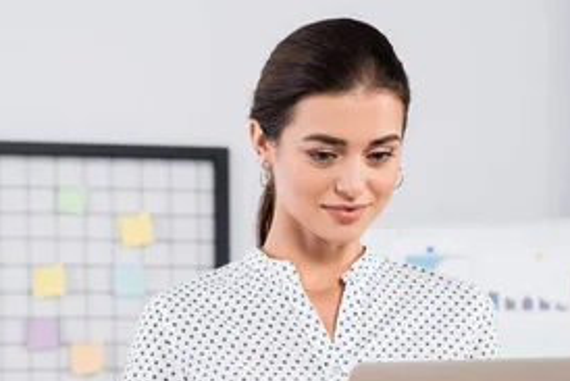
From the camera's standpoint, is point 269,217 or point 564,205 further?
point 564,205

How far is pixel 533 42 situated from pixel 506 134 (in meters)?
0.23

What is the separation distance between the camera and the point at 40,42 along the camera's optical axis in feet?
9.95

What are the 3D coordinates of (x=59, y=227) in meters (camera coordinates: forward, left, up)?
(3.00, 0.48, -0.08)

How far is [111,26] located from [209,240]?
1.69 ft

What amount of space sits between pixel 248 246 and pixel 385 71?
5.86 ft

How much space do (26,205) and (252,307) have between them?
5.32 feet

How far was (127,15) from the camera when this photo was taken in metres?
3.10

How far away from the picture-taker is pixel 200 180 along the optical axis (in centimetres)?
311

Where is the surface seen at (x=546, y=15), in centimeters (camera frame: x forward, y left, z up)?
(338, -60, 40)

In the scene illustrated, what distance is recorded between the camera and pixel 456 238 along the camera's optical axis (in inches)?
118

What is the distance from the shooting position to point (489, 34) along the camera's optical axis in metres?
3.33

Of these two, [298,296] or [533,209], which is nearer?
[298,296]

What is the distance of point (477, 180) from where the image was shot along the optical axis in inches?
129

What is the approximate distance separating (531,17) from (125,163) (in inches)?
40.2

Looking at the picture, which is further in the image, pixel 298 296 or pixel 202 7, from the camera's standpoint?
pixel 202 7

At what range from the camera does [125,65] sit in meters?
3.09

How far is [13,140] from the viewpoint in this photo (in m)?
2.99

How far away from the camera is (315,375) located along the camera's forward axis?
1.41 meters

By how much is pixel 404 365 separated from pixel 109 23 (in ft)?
6.86

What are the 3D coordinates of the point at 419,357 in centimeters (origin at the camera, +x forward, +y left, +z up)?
(140, -13, -16)
